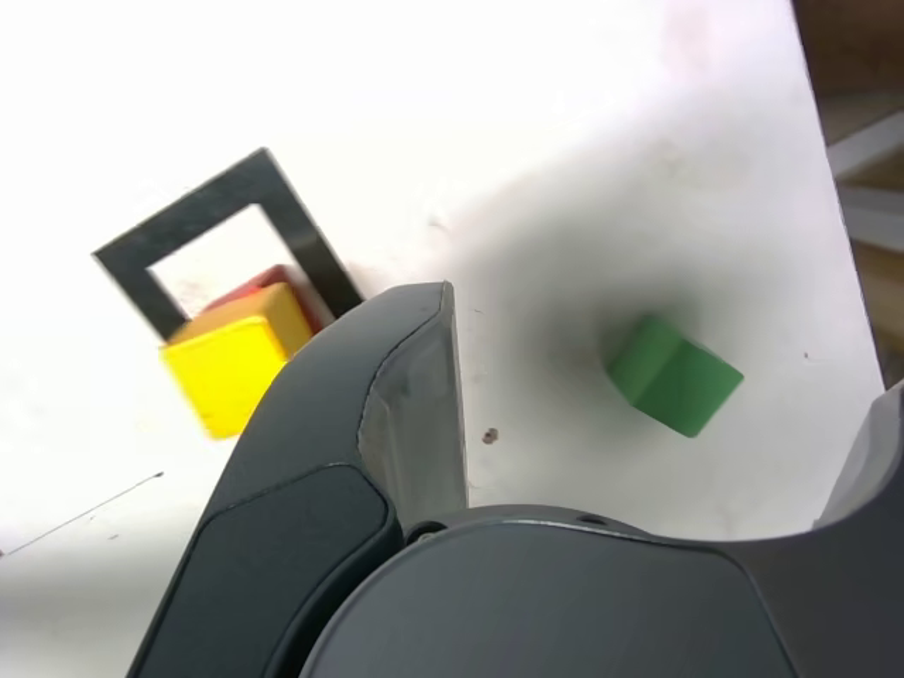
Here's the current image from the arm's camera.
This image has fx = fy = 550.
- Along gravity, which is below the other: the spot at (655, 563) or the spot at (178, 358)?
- the spot at (178, 358)
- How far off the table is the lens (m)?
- around 0.263 m
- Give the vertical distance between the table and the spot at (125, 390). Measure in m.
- around 0.000 m
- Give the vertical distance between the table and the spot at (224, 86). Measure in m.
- around 0.000 m
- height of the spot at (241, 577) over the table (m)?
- around 0.213 m
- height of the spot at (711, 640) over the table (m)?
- around 0.229 m
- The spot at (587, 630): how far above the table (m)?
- around 0.227 m
